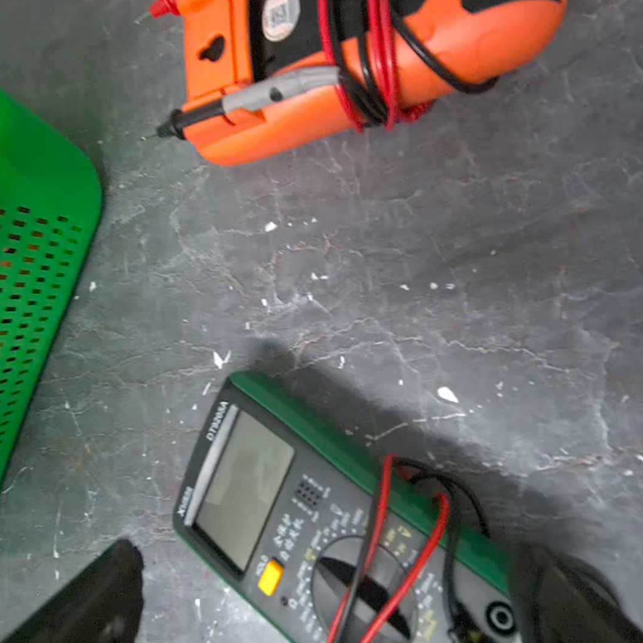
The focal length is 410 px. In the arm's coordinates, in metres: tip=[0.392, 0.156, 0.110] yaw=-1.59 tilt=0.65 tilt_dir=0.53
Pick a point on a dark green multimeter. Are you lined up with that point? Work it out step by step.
Dark green multimeter: at (272, 510)
Going straight down, the gripper lands at: (405, 475)
Offset right in the image ≈ -0.059 m
Offset up in the image ≈ -0.019 m
Image right, in the arm's axes = (cos(yaw), sin(yaw)) = (cos(-1.59), sin(-1.59)) = (-0.019, -1.000)
Image up, in the arm's axes = (-sin(yaw), cos(yaw)) = (1.000, -0.019)
Move = offset right × image right + offset up × image up = -0.059 × (-0.019, -1.000) + (-0.019) × (1.000, -0.019) = (-0.018, 0.059) m
New position = tip + move = (0.392, 0.156) + (-0.018, 0.059) = (0.374, 0.215) m
Distance to move = √((-0.018)² + 0.059²) = 0.062 m
Lined up (within 0.02 m)? 0.062 ≥ 0.02, so no
